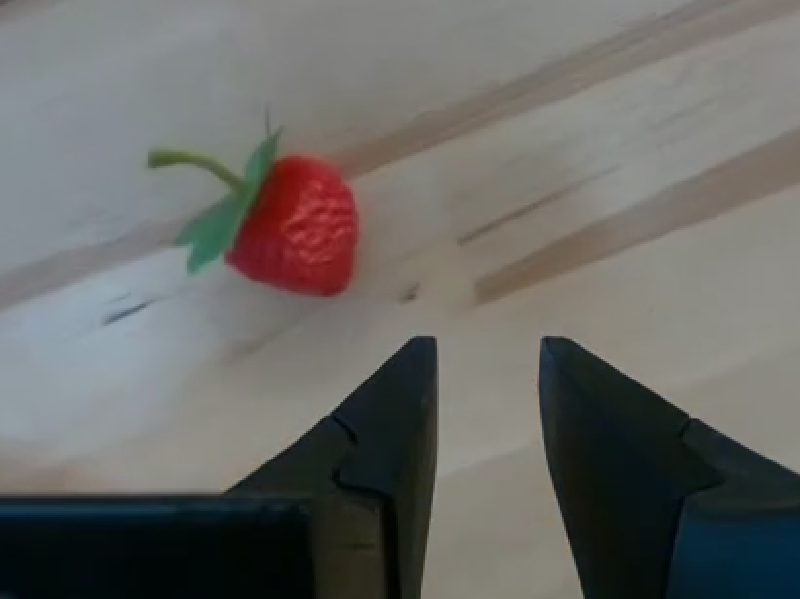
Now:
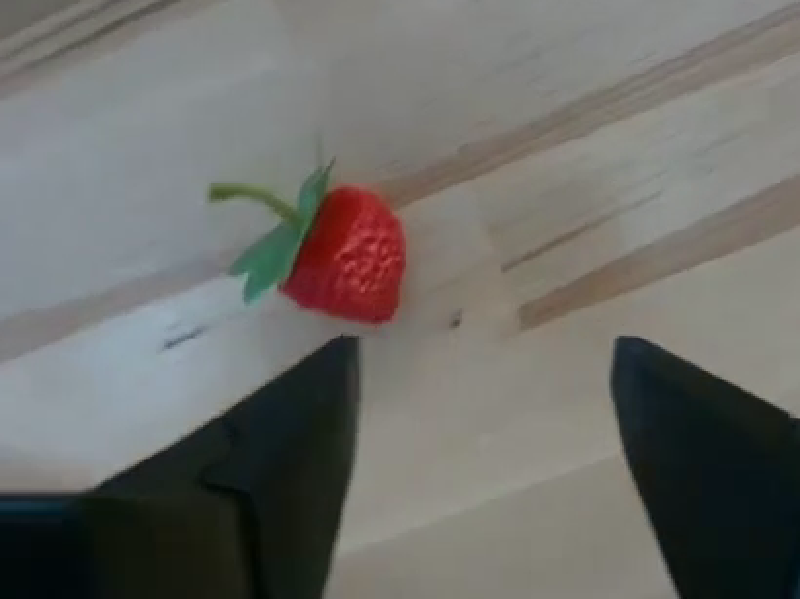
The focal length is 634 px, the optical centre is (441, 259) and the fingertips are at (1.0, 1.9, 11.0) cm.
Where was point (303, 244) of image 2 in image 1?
[248, 215]
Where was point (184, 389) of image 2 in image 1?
[132, 364]
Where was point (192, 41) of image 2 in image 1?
[130, 0]
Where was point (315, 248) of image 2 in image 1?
[261, 219]
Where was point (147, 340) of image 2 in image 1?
[89, 313]
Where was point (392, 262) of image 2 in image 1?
[343, 234]
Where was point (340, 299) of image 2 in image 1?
[289, 272]
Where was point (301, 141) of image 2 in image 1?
[248, 107]
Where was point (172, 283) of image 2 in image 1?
[114, 254]
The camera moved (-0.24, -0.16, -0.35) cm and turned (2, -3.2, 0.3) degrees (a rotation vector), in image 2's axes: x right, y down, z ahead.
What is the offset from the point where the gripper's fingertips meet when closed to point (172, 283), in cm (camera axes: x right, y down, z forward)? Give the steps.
Same point in image 1: (114, 254)
Lens distortion: small
Corrected for the turn = (114, 254) rotated by (-2, 3.2, -0.3) degrees = (158, 278)
Shift in x = 158 - 172 = -14 px
Pixels from centre = 158 - 441 = -283 px
Depth = (focal length × move right - pixels from centre × move ahead) / shift = (634 × (-0.24) - (-283) × (-0.35)) / (-14) = (-152.16 - 99.05) / (-14) = -251.21 / (-14) = 17.9 cm
Right of the camera = (x - centre x) × depth / focal length = (172 - 441) × 17.9 / 634 = -7.6 cm
Down from the camera = (y - centre y) × depth / focal length = (283 - 259) × 17.9 / 634 = 0.7 cm
Offset = (right, down, depth) - fingertips = (-7.6, 0.7, 17.9) - (1.0, 1.9, 11.0) = (-8.6, -1.2, 6.9) cm
If I closed now, would that point be between the fingertips? no
